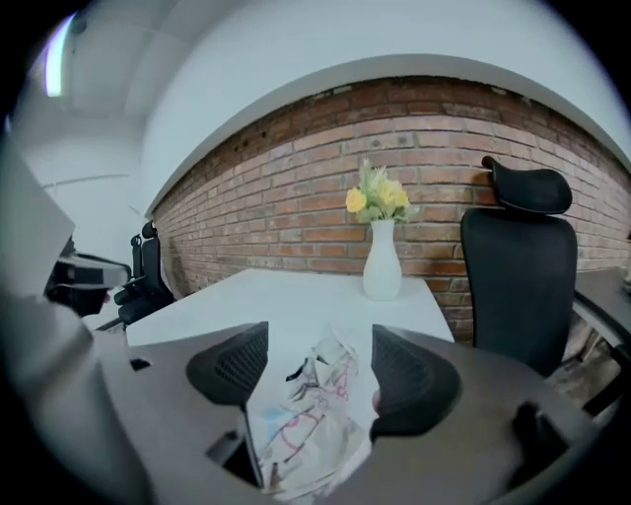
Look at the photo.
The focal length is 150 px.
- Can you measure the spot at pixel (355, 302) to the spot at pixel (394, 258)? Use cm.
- 15.4 cm
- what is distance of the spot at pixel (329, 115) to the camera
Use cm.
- 43.5 cm
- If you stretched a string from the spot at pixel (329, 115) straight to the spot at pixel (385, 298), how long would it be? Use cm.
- 64.2 cm
